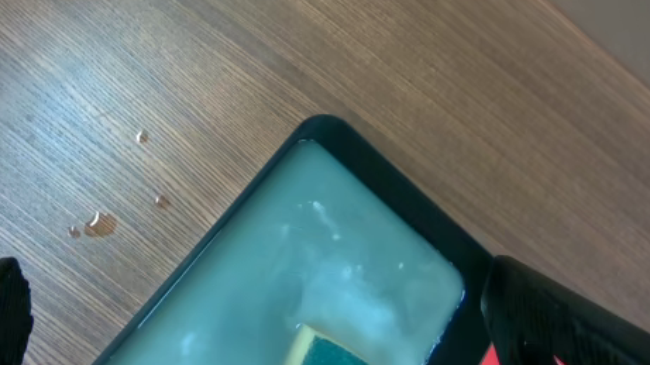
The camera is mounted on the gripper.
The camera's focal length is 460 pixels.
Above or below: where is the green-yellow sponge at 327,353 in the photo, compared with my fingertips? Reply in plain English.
The green-yellow sponge at 327,353 appears below the fingertips in the photo.
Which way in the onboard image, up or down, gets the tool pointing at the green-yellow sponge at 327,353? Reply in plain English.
Should be down.
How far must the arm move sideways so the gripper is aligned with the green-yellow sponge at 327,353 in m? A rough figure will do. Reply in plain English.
That's 0.04 m right.
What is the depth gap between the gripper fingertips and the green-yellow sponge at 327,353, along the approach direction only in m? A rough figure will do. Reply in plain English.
Around 0.12 m to go.
